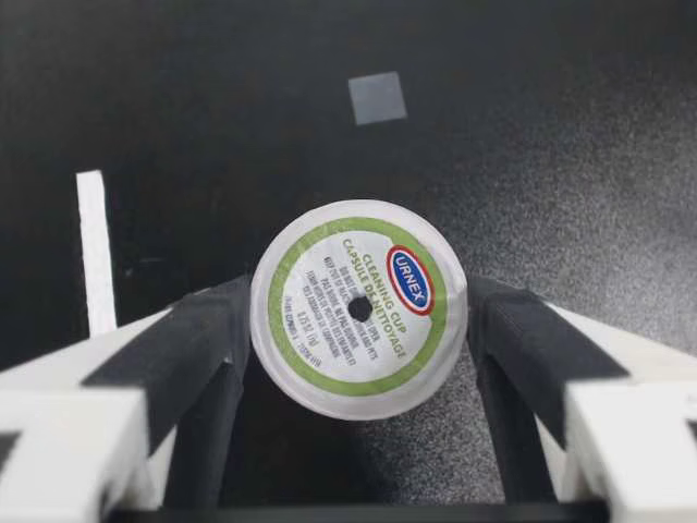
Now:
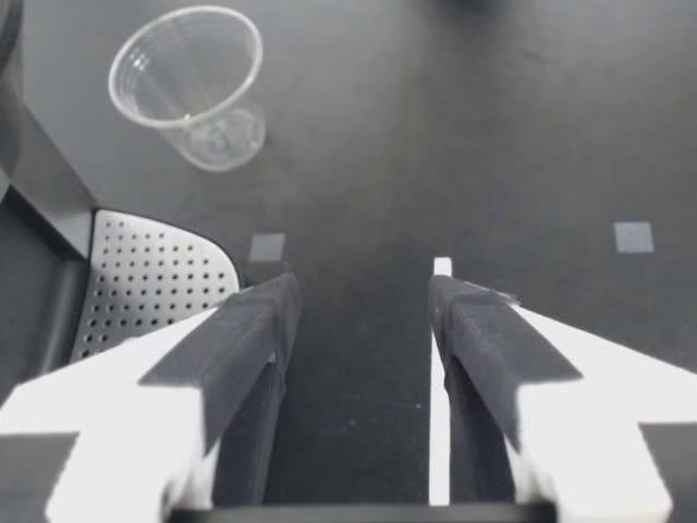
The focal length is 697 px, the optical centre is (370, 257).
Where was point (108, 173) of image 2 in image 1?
out of view
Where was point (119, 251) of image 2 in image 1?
out of view
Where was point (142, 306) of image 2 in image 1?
out of view
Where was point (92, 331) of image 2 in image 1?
out of view
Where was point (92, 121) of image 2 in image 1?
out of view
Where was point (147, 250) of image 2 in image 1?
out of view
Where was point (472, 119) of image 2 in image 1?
out of view
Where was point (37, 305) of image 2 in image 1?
out of view
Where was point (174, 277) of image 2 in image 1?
out of view
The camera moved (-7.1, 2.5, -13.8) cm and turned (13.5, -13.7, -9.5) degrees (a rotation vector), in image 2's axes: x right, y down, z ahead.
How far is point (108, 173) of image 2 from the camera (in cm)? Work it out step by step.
In image 1: out of view, so can't triangulate
Depth: about 46.8 cm
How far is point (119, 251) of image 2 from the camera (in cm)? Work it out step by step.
In image 1: out of view, so can't triangulate
Depth: about 40.0 cm
